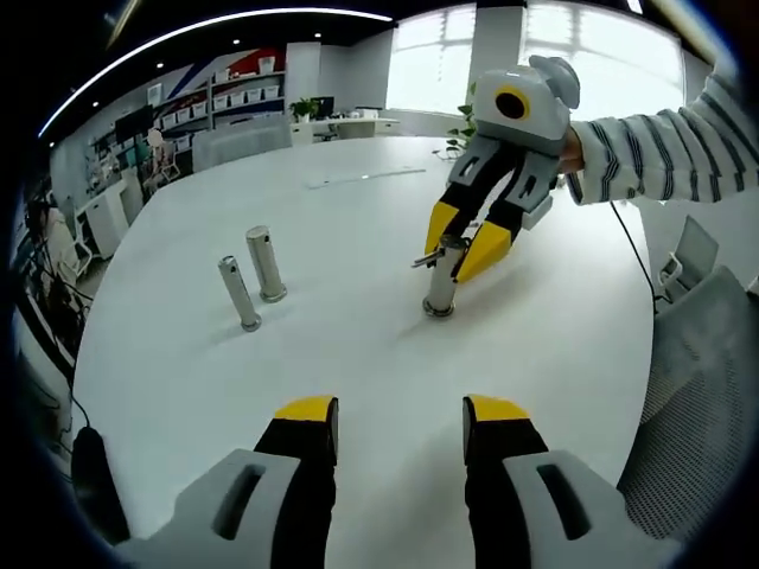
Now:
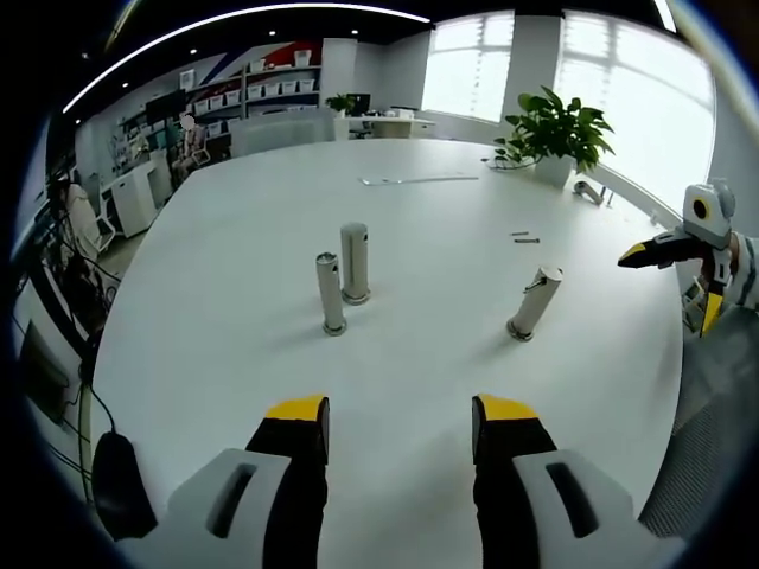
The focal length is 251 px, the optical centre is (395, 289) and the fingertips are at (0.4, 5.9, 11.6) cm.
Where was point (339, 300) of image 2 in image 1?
[248, 298]
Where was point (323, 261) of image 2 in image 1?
[225, 263]
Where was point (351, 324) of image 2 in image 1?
[267, 320]
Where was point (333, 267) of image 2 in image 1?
[232, 268]
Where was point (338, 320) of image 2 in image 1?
[251, 317]
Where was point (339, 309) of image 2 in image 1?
[251, 307]
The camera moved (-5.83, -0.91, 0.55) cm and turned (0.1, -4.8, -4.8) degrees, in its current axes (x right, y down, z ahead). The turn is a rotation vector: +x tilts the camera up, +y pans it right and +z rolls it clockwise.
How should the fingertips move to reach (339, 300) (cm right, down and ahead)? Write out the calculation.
Same point in image 1: (248, 298)
Lens distortion: too large to triangulate
Estimated depth ~ 16.6 cm
Right of the camera = (x - centre x) * depth / focal length = (339 - 395) * 16.6 / 251 = -3.7 cm
Down from the camera = (y - centre y) * depth / focal length = (300 - 289) * 16.6 / 251 = 0.7 cm
From the fingertips = (right, down, depth) - fingertips = (-3.7, 0.7, 16.6) - (0.4, 5.9, 11.6) = (-4.1, -5.2, 5.0) cm
Is that point where the fingertips would close? no
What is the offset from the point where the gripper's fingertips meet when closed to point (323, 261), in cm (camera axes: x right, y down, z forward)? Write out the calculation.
Same point in image 1: (225, 263)
Lens distortion: too large to triangulate
Estimated depth ~ 14.3 cm
Right of the camera ~ -4.3 cm
Down from the camera ~ -1.6 cm
From the fingertips = (right, down, depth) - fingertips = (-4.3, -1.6, 14.3) - (0.4, 5.9, 11.6) = (-4.7, -7.5, 2.7) cm
Is that point where the fingertips would close? no
